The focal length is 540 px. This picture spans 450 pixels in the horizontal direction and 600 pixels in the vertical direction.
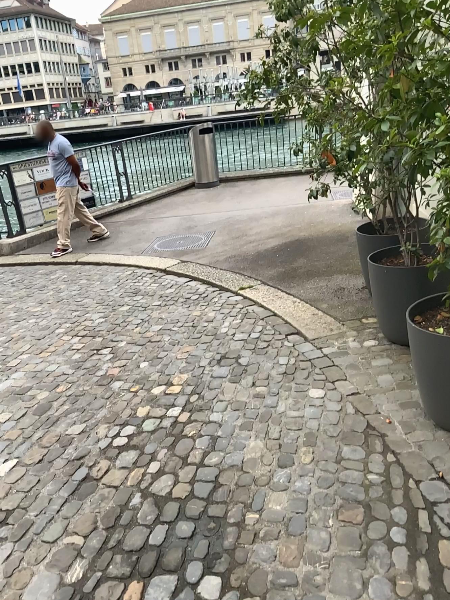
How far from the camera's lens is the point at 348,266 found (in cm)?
492

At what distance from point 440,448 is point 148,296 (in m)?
3.10

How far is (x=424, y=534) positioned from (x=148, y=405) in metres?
1.59

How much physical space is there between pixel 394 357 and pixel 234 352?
3.31 feet

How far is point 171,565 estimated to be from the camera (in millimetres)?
1927

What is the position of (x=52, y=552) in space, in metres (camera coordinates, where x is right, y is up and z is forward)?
(-0.66, -0.96, 2.04)

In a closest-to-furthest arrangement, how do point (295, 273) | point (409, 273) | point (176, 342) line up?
point (409, 273)
point (176, 342)
point (295, 273)

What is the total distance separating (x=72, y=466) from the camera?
2.55 metres

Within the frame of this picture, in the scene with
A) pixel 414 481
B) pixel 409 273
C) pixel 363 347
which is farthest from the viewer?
pixel 363 347

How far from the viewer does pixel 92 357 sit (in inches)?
147

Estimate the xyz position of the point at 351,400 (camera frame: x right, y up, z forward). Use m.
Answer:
(0.67, -0.53, 2.85)

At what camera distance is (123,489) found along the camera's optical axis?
2.35m

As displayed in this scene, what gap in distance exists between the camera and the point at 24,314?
15.6 ft

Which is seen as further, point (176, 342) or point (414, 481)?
point (176, 342)

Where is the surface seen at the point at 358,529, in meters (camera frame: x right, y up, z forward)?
(0.50, -0.85, 2.00)

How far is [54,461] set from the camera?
261 centimetres

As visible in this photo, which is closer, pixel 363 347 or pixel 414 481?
pixel 414 481

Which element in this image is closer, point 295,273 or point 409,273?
point 409,273

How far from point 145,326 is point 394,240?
1960mm

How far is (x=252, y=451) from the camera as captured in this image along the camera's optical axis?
8.21 feet

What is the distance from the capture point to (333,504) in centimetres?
213

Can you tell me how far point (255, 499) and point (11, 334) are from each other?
2.85 meters

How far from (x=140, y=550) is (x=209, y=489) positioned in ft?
1.30
